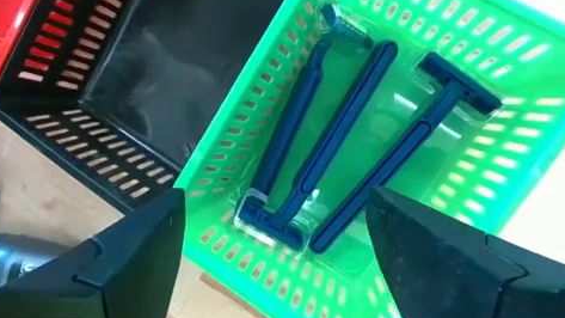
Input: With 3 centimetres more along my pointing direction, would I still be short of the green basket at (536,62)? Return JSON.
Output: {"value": true}
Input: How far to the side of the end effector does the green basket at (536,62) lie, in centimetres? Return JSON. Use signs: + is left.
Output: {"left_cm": -10.4}
